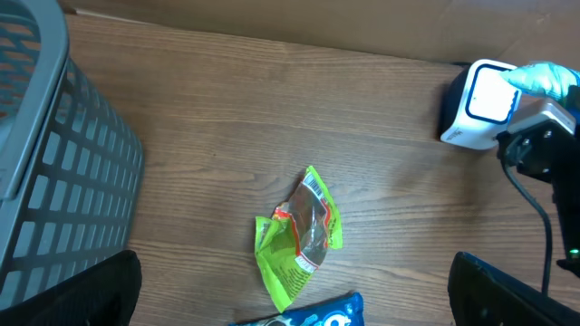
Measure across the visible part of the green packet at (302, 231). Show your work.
Actual span ≈ 14.6 cm
Opposite edges: (261, 272), (334, 202)
Span in pixels = sqrt((334 - 261)^2 + (272 - 202)^2) = 101 px
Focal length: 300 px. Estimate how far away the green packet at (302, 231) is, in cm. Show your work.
Distance = focal length * actual span / span in pixels = 300 * 14.6 / 101 = 43.4 cm
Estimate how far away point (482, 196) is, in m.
0.494
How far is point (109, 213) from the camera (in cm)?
36.6
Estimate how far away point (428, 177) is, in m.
0.497
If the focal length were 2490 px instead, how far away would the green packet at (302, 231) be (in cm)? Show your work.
Distance = focal length * actual span / span in pixels = 2490 * 14.6 / 101 = 359.9 cm
